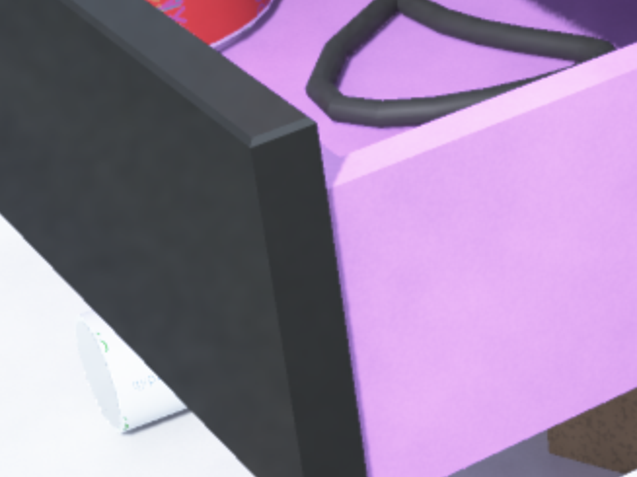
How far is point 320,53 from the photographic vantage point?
1.673 ft

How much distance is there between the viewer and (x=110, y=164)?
0.388 metres

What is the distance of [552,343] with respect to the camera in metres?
0.374

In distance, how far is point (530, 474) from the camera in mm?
515
